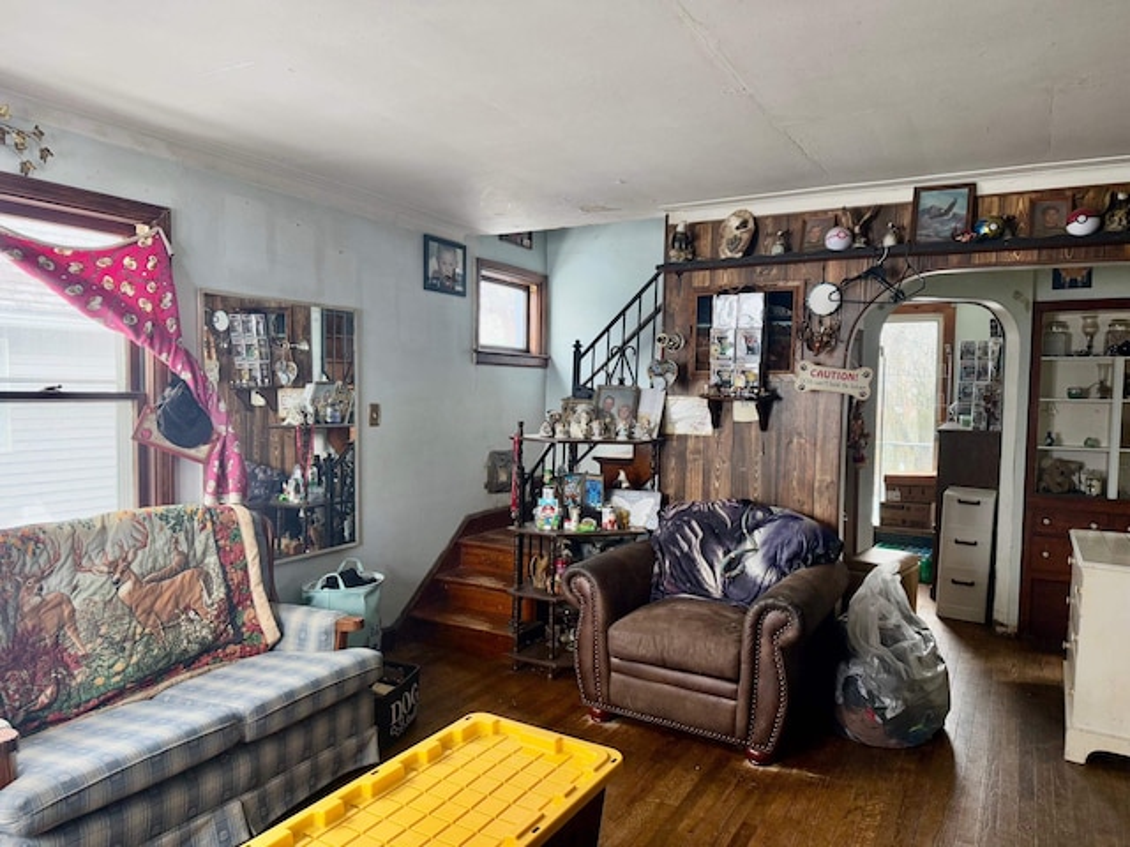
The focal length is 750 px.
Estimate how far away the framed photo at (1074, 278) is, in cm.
429.3
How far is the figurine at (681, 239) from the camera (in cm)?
407.0
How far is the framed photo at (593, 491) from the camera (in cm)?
412.5
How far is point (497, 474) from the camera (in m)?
5.152
